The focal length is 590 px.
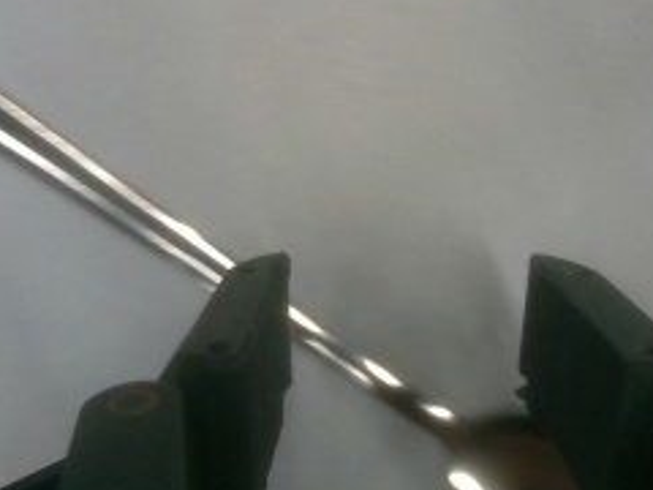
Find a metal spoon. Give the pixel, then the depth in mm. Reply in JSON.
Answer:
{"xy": [191, 251], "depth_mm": 121}

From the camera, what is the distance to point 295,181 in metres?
0.119

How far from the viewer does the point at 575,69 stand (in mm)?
115

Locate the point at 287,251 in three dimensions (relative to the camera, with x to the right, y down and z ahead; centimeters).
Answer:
(-0.8, 0.1, 12.0)

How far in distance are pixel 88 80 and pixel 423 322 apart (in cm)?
8.3

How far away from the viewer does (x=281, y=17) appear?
118 millimetres

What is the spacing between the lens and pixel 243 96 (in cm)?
11.9

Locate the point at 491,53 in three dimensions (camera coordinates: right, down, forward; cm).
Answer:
(3.3, -3.8, 11.6)

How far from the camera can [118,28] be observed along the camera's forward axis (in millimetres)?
120

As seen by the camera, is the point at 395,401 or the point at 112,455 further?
the point at 395,401

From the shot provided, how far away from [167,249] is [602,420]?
86 mm

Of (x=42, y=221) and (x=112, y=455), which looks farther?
(x=42, y=221)

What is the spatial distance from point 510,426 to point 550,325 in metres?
0.041

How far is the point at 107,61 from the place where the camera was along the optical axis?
4.73 inches

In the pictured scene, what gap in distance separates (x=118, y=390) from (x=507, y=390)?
79mm

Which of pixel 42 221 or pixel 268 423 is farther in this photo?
pixel 42 221

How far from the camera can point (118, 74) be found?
120mm

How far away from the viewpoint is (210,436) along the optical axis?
2.78 inches
